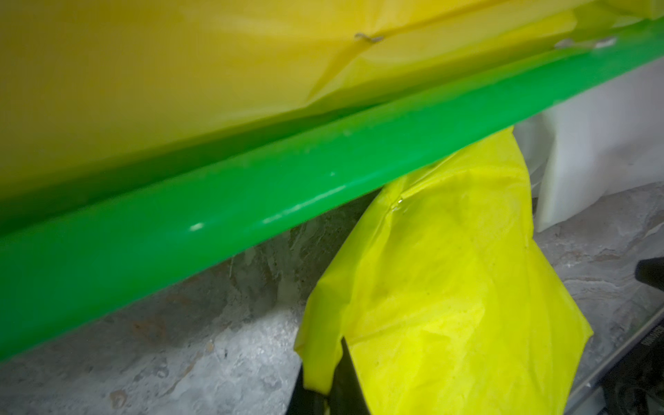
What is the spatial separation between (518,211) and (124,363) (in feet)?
0.742

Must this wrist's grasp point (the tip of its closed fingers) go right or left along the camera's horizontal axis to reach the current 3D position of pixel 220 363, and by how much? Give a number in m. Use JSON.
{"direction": "left", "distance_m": 0.060}

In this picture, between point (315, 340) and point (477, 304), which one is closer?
point (315, 340)

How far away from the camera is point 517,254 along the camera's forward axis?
0.135 m

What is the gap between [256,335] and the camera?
0.135 meters

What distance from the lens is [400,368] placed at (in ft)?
0.357

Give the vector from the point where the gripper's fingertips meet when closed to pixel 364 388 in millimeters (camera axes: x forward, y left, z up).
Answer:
(8, -17, -24)

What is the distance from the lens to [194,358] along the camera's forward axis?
126mm

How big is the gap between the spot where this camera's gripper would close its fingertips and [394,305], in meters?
0.036

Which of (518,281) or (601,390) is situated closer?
(518,281)

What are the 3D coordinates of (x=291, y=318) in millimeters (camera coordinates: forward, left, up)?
(142, 22, -62)

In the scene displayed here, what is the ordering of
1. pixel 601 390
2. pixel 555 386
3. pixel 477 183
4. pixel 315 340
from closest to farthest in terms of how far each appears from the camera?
1. pixel 315 340
2. pixel 477 183
3. pixel 555 386
4. pixel 601 390

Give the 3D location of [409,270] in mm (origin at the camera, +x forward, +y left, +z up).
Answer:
(114, -40, -28)

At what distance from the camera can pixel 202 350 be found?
0.127m

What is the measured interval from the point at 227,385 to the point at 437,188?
154mm

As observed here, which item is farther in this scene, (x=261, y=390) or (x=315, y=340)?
(x=261, y=390)

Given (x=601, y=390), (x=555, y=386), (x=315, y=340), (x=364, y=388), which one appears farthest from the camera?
(x=601, y=390)

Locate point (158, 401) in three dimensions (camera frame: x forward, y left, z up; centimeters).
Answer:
(12.1, 8.8, -9.4)

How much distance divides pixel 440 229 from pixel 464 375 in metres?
0.070

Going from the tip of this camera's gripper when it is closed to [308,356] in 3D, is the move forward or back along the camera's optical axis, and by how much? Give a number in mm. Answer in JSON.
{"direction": "back", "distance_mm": 18}

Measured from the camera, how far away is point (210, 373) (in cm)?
12.9

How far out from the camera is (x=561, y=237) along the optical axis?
8.53 inches

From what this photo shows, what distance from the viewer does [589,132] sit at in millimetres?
161

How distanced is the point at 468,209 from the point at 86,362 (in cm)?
20.4

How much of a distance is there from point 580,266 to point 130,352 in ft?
1.196

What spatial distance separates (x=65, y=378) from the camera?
110 mm
